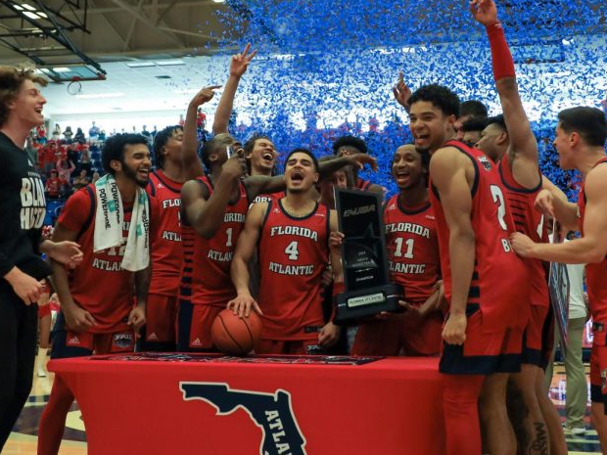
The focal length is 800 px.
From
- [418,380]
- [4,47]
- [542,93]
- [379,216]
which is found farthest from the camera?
[4,47]

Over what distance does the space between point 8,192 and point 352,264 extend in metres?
1.69

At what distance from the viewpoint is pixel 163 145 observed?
5184mm

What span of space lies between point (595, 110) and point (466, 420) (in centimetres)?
148

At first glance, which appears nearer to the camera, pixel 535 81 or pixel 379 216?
pixel 379 216

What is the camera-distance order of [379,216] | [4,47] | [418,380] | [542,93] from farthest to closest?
[4,47] > [542,93] > [379,216] > [418,380]

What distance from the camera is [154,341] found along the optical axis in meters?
4.98

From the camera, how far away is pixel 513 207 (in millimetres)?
3909

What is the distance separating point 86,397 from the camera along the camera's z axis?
3.80 m

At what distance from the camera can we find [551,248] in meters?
3.29

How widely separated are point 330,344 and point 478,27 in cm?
726

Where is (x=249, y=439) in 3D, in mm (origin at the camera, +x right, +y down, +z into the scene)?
(-239, 943, 3589)

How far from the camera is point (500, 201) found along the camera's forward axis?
3.48 m

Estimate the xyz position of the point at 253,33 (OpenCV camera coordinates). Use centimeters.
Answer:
(-74, -287, 1180)

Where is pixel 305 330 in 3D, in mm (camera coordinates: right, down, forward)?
(15, 575, 4487)

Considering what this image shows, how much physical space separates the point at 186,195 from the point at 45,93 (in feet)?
71.1

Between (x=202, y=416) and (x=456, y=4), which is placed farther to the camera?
(x=456, y=4)

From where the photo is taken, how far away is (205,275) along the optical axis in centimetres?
470

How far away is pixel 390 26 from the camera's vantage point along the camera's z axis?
11.0 metres

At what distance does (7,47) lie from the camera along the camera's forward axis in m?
19.7

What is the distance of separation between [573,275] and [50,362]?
14.4ft

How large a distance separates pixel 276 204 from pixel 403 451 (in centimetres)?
175

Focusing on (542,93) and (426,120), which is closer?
(426,120)
